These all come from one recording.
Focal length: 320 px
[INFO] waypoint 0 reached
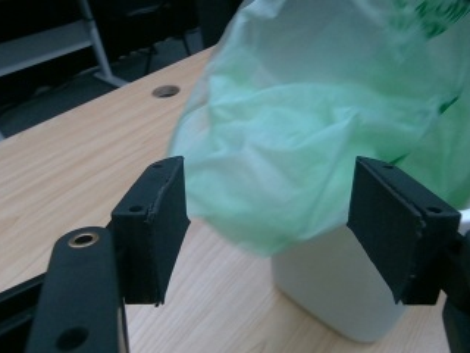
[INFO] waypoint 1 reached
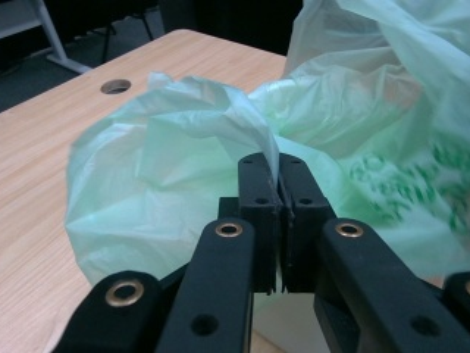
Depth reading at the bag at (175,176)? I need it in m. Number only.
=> 0.152
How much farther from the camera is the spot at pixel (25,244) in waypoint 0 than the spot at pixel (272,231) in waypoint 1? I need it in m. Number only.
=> 0.243
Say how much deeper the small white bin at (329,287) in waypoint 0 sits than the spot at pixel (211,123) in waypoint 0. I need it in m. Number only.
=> 0.065
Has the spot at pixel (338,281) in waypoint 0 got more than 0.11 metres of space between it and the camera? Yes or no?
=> yes
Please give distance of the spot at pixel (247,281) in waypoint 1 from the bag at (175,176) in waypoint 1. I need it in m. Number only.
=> 0.098
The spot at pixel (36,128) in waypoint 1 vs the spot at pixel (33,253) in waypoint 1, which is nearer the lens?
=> spot at pixel (33,253) in waypoint 1
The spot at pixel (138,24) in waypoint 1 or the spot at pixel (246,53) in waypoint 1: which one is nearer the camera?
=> spot at pixel (246,53) in waypoint 1
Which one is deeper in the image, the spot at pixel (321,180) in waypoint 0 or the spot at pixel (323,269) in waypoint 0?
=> spot at pixel (323,269) in waypoint 0
